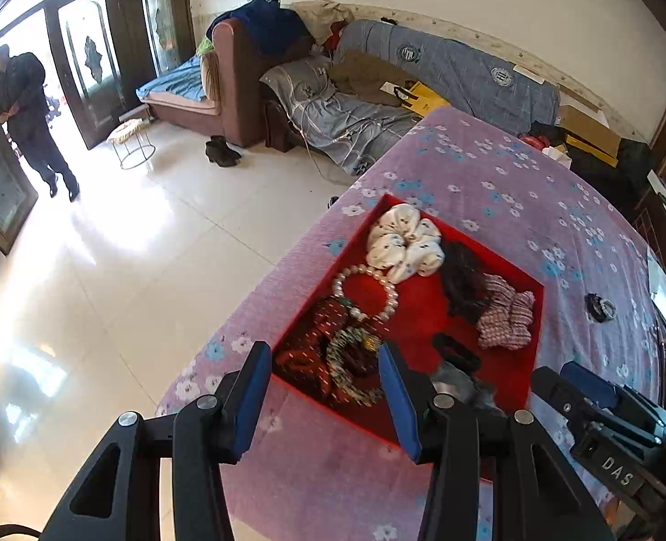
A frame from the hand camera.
the floor @ [115, 227] z-depth (cm)	132.7
the scale @ [110, 128] distance to camera (cm)	not visible
pixel of the shallow red tray	[511, 369]
the spot at [561, 277] depth from viewpoint (cm)	32.3
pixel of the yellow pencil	not found
